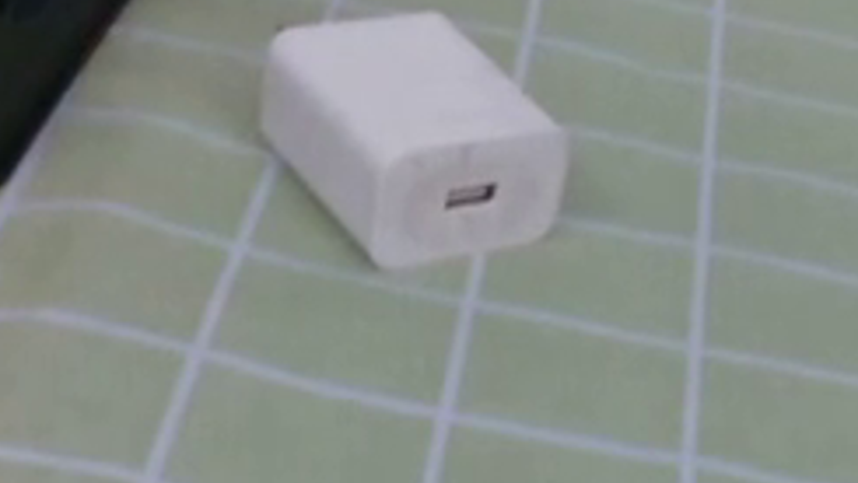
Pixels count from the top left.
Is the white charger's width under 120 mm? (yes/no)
yes
